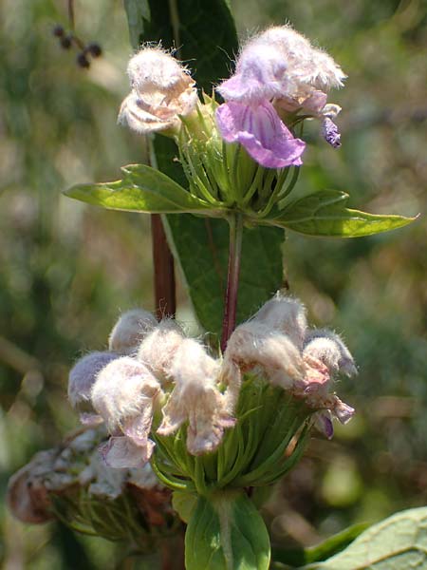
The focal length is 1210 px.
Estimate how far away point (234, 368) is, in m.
0.192
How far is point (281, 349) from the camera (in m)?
0.190
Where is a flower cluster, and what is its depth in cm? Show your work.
Location: (202, 382)
Opposite edges: (71, 402), (347, 353)
Apparent span = √((347 - 71)² + (402 - 353)²) = 280 px
Actual span ≈ 4.5 cm
Depth = focal length · actual span / apparent span = 1210 · 4.5 / 280 = 19.4 cm
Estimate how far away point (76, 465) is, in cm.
24.0
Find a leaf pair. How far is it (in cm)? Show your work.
Location: (179, 201)
Opposite edges: (68, 190), (410, 221)
Apparent span = √((410 - 68)² + (221 - 190)²) = 343 px
Actual span ≈ 5.7 cm
Depth = focal length · actual span / apparent span = 1210 · 5.7 / 343 = 20.1 cm
